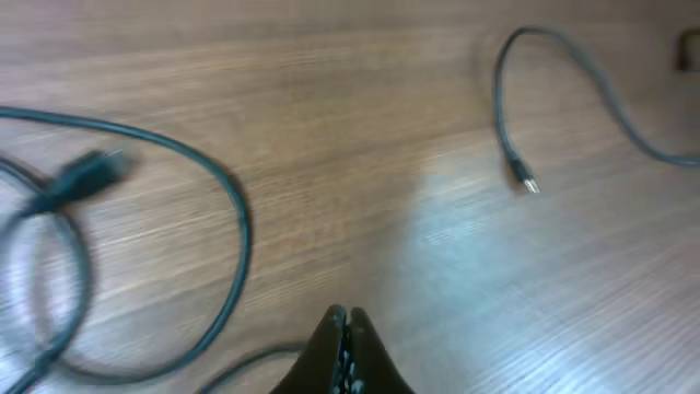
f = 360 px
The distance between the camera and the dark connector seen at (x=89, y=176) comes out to 7.6 in.
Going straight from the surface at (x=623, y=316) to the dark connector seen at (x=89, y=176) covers 17.0 in.
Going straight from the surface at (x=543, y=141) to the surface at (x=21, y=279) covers 15.7 in.
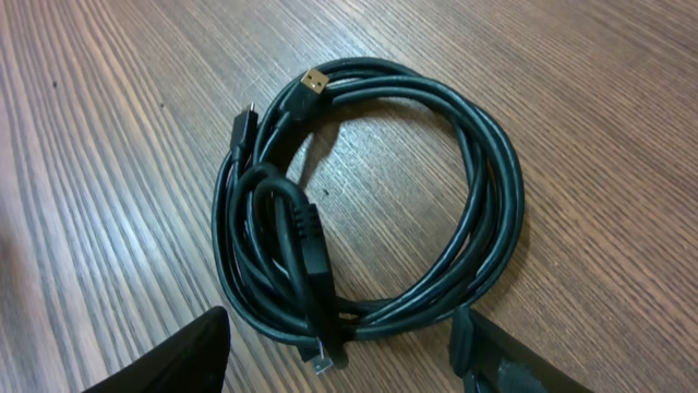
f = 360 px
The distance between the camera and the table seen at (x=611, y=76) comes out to 7.0 in.
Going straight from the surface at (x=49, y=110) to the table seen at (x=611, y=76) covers 14.1 in.
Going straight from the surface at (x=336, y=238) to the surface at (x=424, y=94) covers 3.4 in.
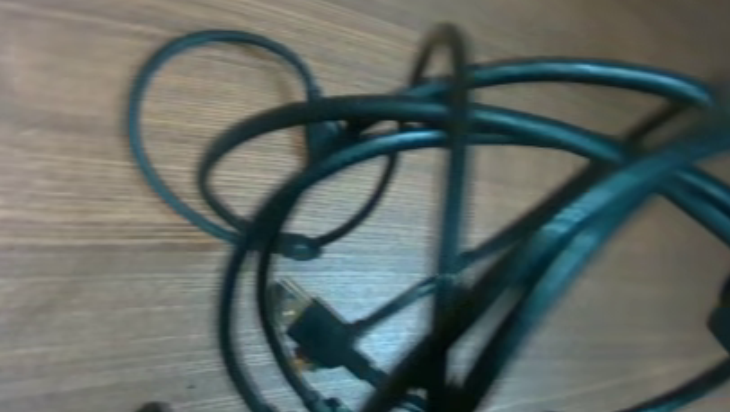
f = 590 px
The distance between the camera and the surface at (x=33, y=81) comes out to 10.3 in.
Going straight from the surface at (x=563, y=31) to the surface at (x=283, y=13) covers 11.9 in.
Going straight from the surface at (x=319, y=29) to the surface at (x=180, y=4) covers 3.5 in.
